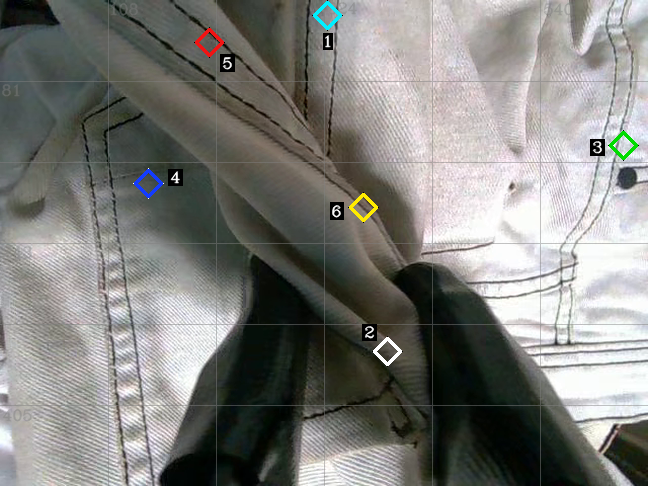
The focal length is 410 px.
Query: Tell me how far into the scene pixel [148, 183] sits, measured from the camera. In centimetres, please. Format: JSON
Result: {"value_cm": 9.6}
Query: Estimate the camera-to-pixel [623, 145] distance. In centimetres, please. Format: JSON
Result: {"value_cm": 12.9}
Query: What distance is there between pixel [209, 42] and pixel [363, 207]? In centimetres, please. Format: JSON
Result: {"value_cm": 4.0}
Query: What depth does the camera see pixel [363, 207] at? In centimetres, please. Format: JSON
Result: {"value_cm": 8.1}
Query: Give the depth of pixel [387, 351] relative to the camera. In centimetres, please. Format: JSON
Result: {"value_cm": 7.0}
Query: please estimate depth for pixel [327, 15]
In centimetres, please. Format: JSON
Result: {"value_cm": 8.1}
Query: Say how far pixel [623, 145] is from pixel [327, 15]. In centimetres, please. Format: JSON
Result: {"value_cm": 10.6}
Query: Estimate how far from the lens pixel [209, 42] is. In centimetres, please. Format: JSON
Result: {"value_cm": 6.9}
